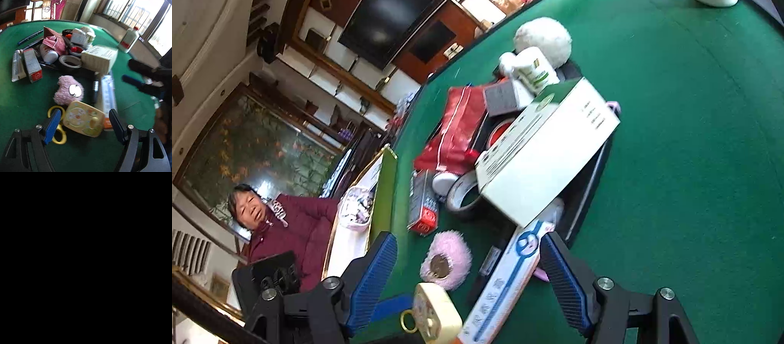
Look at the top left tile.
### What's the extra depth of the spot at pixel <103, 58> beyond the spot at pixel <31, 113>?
46 millimetres

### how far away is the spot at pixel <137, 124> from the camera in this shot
175 millimetres

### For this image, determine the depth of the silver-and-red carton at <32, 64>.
131 millimetres

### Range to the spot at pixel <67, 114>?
112 millimetres

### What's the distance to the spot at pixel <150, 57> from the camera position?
823 millimetres

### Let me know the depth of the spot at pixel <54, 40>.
171 millimetres

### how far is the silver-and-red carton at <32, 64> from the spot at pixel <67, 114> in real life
118 millimetres

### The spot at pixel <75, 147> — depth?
108 millimetres

